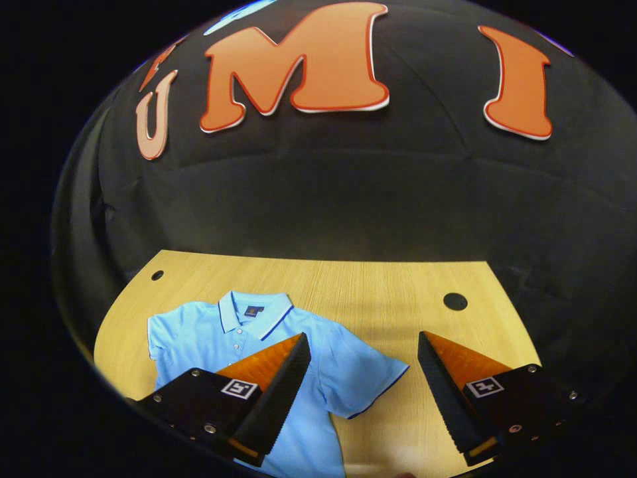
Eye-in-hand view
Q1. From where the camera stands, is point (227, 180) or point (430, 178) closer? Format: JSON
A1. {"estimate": "point (430, 178)"}

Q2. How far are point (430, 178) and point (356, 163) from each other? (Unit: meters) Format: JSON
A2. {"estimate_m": 0.129}

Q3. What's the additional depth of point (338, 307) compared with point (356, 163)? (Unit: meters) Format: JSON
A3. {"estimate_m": 0.055}

